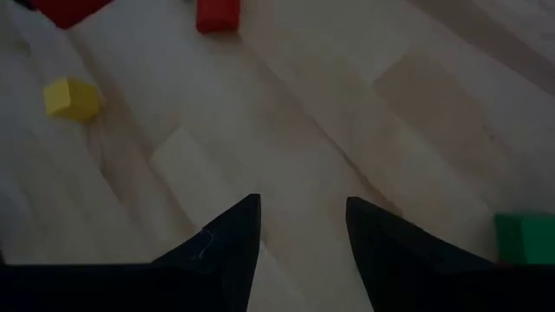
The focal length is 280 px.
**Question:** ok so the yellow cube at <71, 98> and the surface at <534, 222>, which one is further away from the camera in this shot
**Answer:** The yellow cube at <71, 98>, it's more distant.

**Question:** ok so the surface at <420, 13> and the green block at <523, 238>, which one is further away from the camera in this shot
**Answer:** The surface at <420, 13>, it's more distant.

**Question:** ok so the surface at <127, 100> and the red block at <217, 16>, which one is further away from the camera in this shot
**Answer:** The surface at <127, 100>, it's more distant.

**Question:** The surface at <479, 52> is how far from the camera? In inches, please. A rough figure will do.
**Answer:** The camera is 8 inches from the surface at <479, 52>.

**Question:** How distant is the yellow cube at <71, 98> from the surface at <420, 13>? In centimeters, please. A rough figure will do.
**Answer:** Straight line: 30 centimeters.

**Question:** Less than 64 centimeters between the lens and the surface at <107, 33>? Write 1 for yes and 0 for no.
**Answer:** 1

